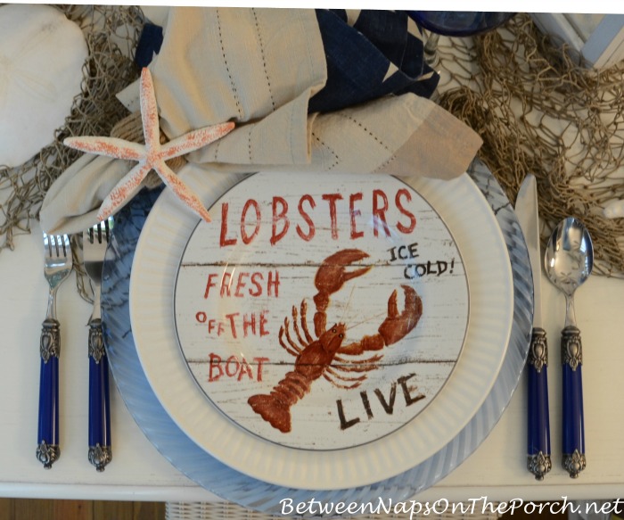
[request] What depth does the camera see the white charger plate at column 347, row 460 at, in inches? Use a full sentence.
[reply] The depth of the white charger plate at column 347, row 460 is 26.4 in.
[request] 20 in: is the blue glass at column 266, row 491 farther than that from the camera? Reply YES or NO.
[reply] YES
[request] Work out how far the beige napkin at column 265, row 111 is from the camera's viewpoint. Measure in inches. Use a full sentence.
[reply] Measured from the camera, the beige napkin at column 265, row 111 is 27.0 in away.
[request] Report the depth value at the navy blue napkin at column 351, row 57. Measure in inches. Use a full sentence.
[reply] Along the camera's viewing axis, the navy blue napkin at column 351, row 57 is 26.7 in out.
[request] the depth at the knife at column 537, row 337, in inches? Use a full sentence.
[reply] The knife at column 537, row 337 sits 28.0 in from the camera.
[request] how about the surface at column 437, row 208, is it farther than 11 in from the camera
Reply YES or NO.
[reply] YES
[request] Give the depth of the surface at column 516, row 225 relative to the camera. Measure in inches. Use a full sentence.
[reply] The surface at column 516, row 225 lies at roughly 28.1 in from the camera.
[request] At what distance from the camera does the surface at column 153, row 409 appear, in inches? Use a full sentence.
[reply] The camera sees the surface at column 153, row 409 at a depth of 27.2 in.
